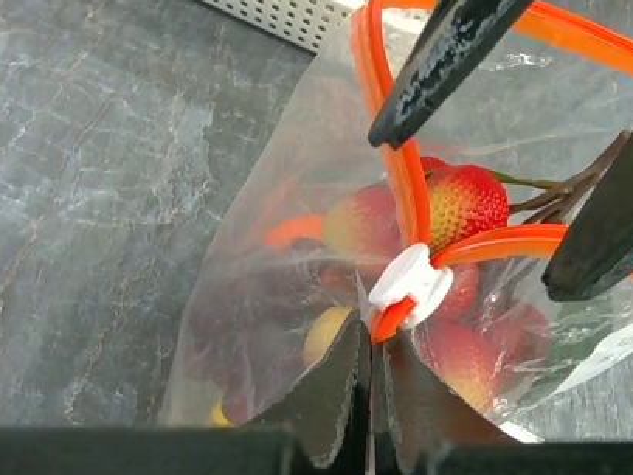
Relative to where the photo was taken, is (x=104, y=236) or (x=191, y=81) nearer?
(x=104, y=236)

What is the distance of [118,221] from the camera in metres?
0.386

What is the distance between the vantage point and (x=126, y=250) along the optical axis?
14.95 inches

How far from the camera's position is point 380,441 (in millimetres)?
77

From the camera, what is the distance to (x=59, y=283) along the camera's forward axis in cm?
36.5

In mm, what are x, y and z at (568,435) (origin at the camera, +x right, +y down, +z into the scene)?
(166, 131, 384)

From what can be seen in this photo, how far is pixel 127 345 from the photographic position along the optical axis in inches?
14.12

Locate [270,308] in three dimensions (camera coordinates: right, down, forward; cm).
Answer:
(-2.6, 4.1, 36.1)

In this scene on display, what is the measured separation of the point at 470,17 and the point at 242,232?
315 millimetres

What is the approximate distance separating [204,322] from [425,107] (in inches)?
11.71

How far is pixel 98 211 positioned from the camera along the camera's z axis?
0.386 metres

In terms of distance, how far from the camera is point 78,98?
16.27 inches

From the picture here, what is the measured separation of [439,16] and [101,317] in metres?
0.306

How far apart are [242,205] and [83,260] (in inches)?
3.93

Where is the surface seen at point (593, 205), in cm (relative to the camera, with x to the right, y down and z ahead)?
(5.0, -0.6, 10.6)

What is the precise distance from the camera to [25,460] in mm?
35

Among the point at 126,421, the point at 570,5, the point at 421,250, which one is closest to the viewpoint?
the point at 421,250

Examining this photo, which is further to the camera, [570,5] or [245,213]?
[570,5]

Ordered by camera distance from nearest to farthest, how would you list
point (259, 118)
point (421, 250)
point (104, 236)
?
point (421, 250), point (104, 236), point (259, 118)

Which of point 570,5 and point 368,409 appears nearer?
point 368,409

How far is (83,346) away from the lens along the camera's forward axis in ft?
1.162

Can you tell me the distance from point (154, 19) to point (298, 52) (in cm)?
10.4

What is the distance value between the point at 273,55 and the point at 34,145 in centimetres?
17.3
